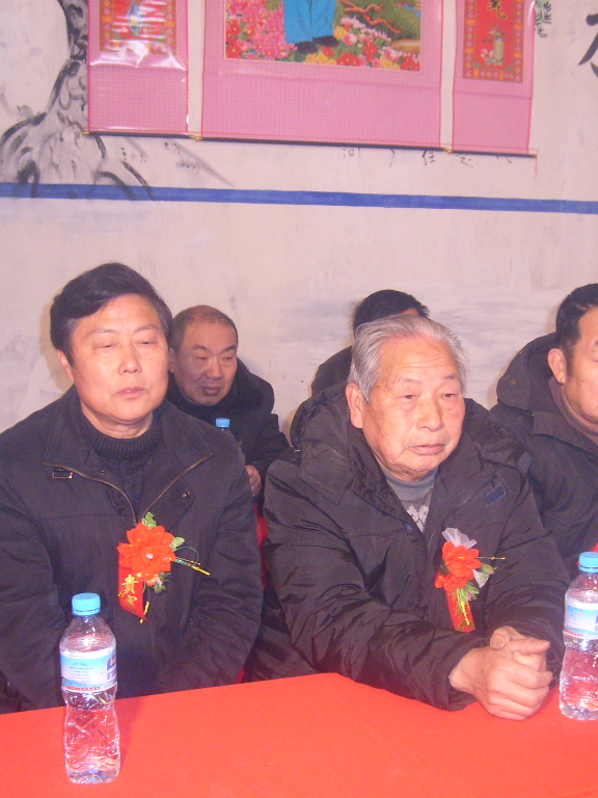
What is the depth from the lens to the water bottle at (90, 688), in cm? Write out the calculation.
Edge pixels: (85, 592), (94, 783)
True size parallel to the image plane ~ 22.0 cm
Size in pixels = sqrt((94 - 85)**2 + (783 - 592)**2) = 191 px
Focal length ~ 1080 px
Distance from the camera = focal length * true size / size in pixels = 1080 * 22.0 / 191 = 124.4 cm
